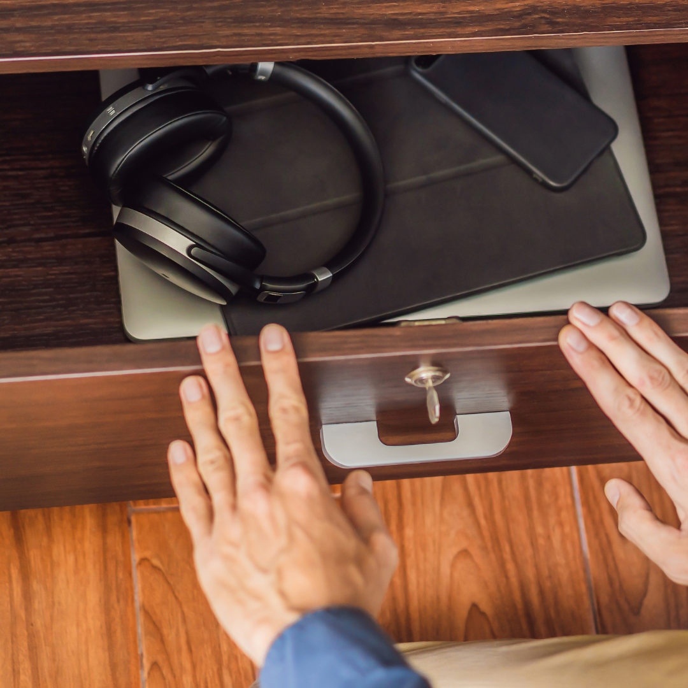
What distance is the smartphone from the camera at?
About 718 millimeters.
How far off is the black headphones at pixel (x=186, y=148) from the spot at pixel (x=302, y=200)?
About 81 millimeters.
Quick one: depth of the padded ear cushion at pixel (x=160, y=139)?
About 628 millimeters.
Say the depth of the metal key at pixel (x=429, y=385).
About 582 millimeters.
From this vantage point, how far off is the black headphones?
About 667 millimeters.
